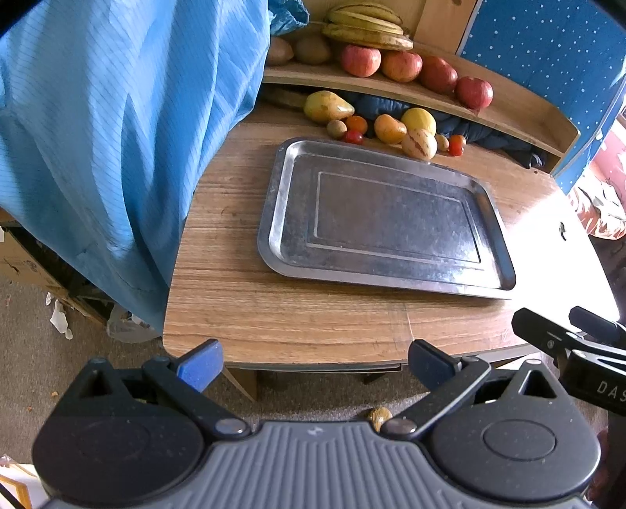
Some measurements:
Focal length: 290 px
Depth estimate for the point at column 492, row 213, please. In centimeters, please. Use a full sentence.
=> The scene depth at the point at column 492, row 213 is 34.8 cm.
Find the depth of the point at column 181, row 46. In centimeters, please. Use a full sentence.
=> The distance between the lens and the point at column 181, row 46 is 20.2 cm.
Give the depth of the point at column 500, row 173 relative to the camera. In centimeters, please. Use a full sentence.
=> From the viewpoint of this photo, the point at column 500, row 173 is 43.3 cm away.
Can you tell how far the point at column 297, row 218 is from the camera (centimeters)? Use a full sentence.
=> The scene depth at the point at column 297, row 218 is 30.2 cm.
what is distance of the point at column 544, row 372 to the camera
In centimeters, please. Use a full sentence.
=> The camera's distance to the point at column 544, row 372 comes out to 7.2 cm.
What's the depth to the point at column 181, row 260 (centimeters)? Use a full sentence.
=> The estimated depth of the point at column 181, row 260 from the camera is 25.5 cm.
